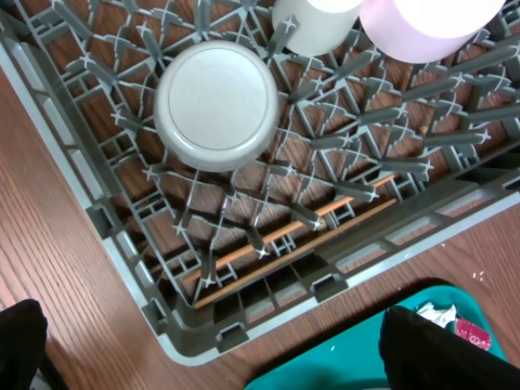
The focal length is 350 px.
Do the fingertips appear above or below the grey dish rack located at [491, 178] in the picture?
below
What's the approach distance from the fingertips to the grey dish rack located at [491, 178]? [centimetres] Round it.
24 centimetres
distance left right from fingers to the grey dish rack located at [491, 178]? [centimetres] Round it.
26 centimetres right
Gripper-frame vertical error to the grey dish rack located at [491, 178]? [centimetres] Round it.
6 centimetres down
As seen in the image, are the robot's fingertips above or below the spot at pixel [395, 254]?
below
